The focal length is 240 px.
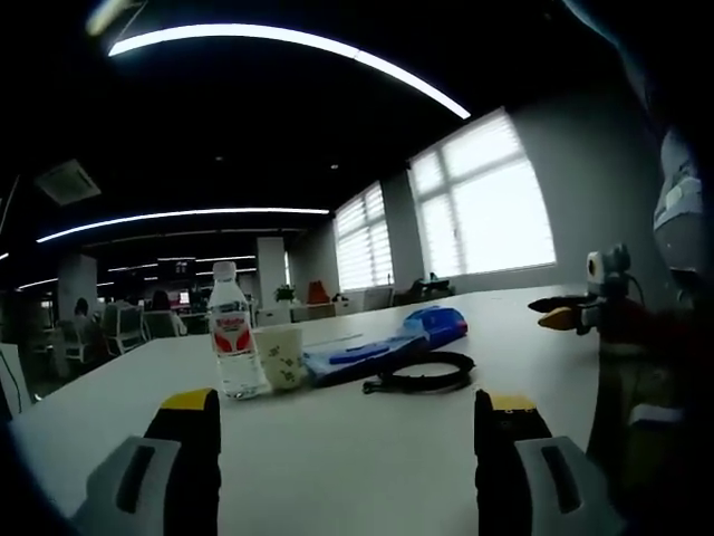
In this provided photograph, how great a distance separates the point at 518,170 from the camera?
5.931 ft

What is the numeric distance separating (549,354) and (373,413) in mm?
274

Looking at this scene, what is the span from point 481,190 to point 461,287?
1151 mm

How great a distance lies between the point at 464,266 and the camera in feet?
8.311

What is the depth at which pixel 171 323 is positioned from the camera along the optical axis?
1876 millimetres

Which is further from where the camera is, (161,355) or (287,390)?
(161,355)

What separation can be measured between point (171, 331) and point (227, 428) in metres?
2.464

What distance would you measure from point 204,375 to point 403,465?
1.265 ft

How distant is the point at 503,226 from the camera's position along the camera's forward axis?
2.066 metres

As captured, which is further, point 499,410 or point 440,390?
point 440,390

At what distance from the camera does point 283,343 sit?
0.293 meters

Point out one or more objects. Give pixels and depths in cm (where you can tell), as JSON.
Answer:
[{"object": "flat blue packet", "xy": [357, 357], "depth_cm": 36.2}, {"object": "coiled black cable", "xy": [418, 373]}, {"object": "paper cup", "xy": [281, 357], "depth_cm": 28.8}, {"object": "white table", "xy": [335, 447], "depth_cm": 16.1}, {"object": "blue pouch", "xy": [437, 325], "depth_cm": 45.6}, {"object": "clear water bottle", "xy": [232, 333]}]

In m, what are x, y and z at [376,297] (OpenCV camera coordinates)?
(0.285, 0.191, 3.030)

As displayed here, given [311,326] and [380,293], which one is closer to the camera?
[311,326]

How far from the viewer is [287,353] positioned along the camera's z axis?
293 mm

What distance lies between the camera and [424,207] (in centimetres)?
297.2

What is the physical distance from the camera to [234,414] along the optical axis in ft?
0.703

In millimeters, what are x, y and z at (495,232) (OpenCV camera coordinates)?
(1509, -532, 2153)
